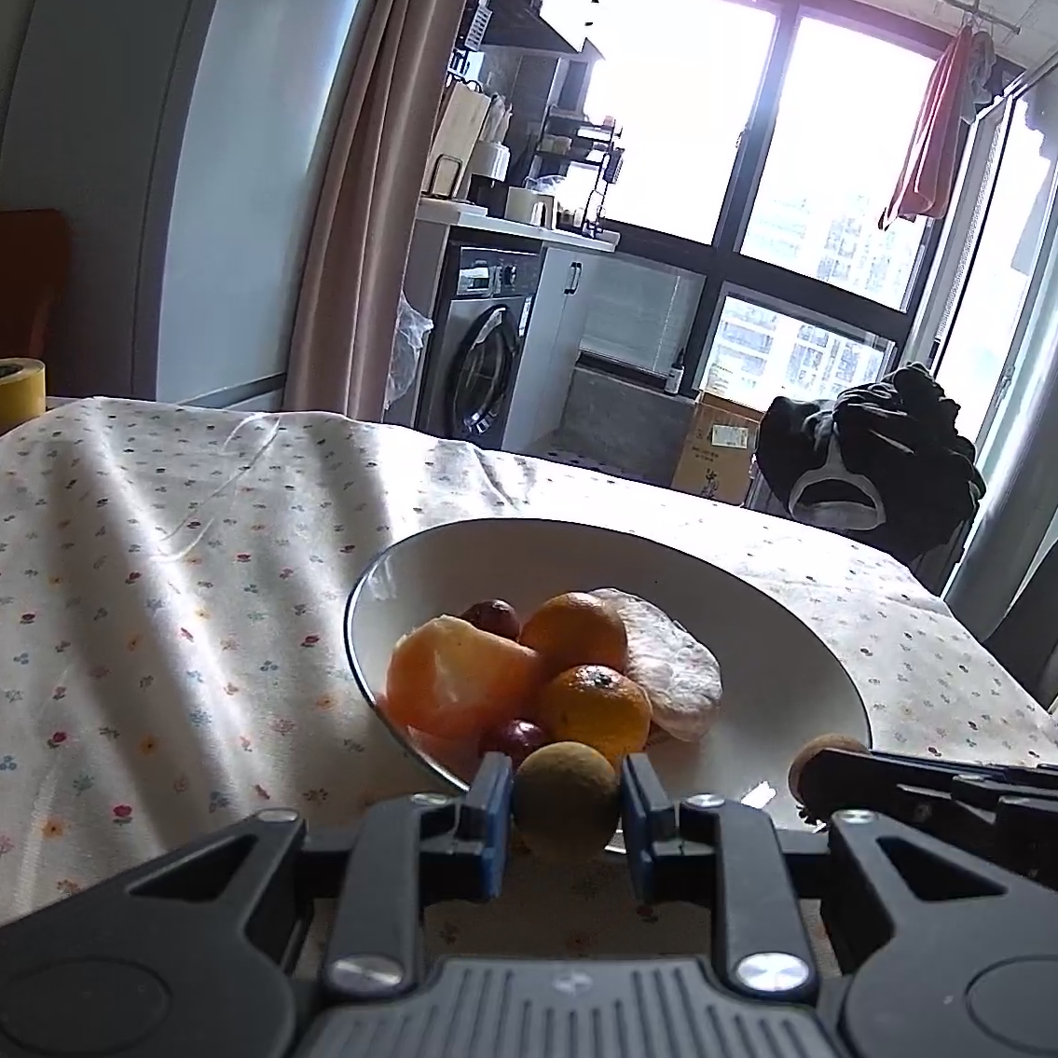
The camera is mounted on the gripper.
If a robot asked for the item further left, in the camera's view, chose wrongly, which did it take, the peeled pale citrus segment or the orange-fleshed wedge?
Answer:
The peeled pale citrus segment.
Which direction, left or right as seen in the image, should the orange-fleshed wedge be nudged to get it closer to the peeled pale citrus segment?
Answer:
Right.
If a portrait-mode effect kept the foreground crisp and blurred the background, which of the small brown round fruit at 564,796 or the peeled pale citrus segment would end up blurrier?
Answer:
The peeled pale citrus segment.
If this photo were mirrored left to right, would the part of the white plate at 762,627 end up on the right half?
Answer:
No.
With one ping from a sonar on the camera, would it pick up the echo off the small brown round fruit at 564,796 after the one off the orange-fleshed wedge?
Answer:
No.
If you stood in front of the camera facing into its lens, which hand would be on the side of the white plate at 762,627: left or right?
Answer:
Left.
